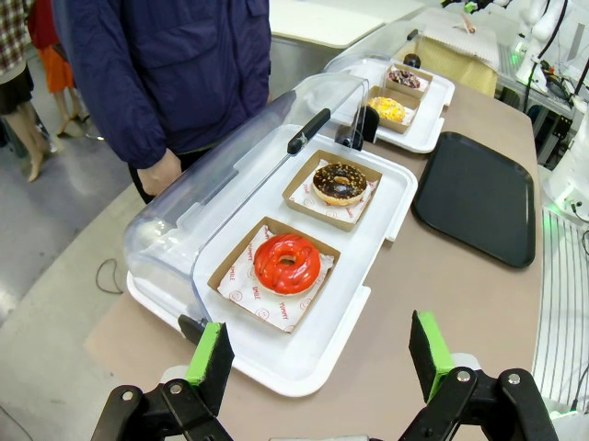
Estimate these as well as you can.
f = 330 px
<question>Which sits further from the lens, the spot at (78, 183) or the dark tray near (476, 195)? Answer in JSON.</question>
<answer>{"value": "spot at (78, 183)"}</answer>
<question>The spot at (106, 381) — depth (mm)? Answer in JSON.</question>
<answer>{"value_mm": 1085}</answer>
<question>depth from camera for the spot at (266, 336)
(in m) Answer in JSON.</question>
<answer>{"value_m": 0.42}</answer>
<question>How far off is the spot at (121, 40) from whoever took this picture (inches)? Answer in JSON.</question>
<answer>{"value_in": 15}</answer>
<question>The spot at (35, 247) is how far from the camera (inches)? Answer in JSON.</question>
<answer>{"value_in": 59}</answer>
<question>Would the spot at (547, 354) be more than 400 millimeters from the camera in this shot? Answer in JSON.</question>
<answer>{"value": true}</answer>
